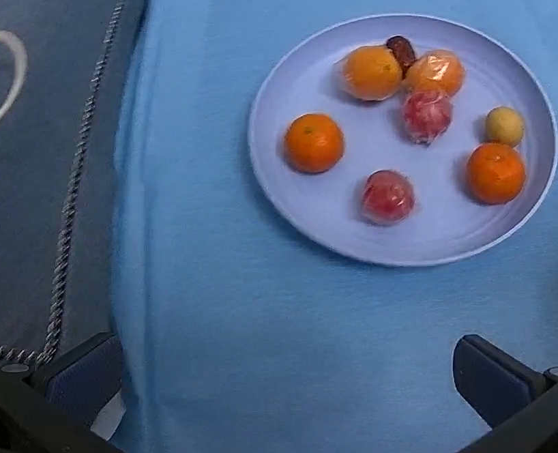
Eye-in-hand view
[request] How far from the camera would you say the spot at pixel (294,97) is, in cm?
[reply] approx. 34.3 cm
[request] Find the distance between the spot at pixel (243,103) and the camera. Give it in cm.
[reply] approx. 36.2 cm
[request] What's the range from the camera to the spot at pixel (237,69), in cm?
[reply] approx. 37.9 cm
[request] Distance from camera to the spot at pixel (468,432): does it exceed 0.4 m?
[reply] no
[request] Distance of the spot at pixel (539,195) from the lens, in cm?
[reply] approx. 26.9 cm
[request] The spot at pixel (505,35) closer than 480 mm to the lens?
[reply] yes
